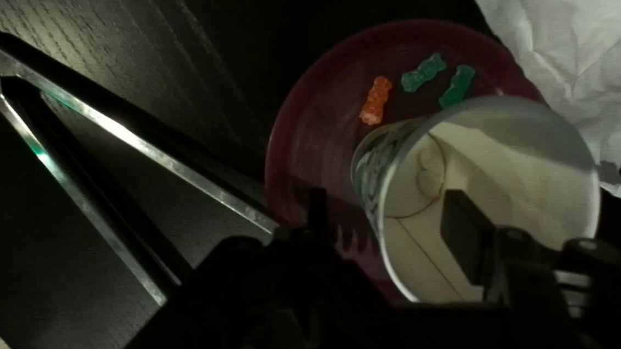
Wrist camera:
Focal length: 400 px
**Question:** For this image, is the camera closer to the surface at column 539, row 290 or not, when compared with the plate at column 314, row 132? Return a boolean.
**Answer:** True

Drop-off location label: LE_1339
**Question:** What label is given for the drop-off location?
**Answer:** The drop-off location label is LE_1339.

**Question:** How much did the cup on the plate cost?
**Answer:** I can't tell the cup's price from the photo.

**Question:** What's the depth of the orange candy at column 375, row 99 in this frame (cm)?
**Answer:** 24.9 centimetres

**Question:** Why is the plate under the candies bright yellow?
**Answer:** It isn't yellow; it's dark red.

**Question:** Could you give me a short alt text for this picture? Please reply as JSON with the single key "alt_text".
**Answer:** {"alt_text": "Gummy candies beside a tipped-over cup on a dark red plate, seen from a gripper camera"}

